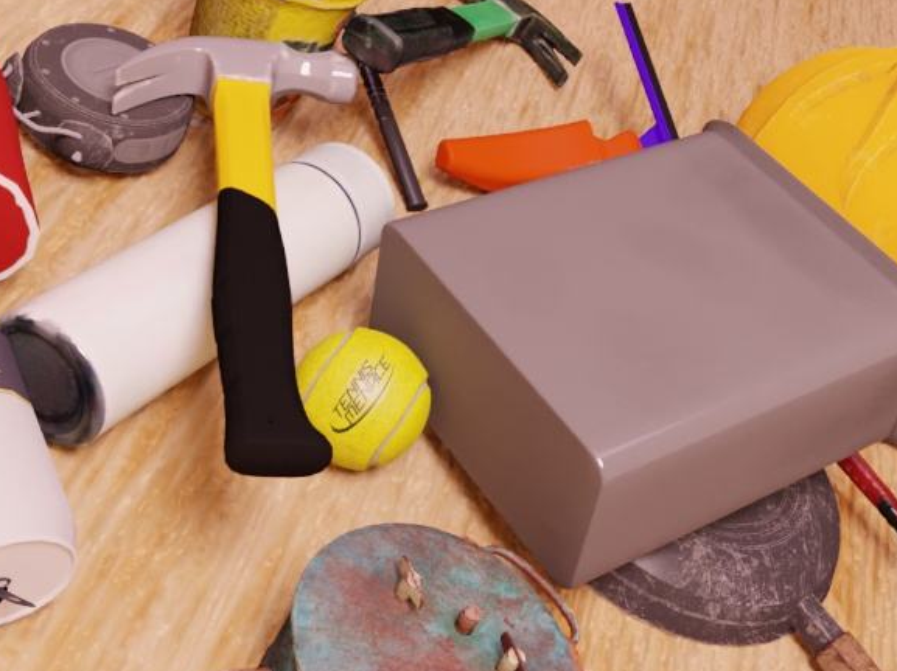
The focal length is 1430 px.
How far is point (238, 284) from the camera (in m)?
0.638
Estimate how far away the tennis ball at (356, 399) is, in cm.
67.0
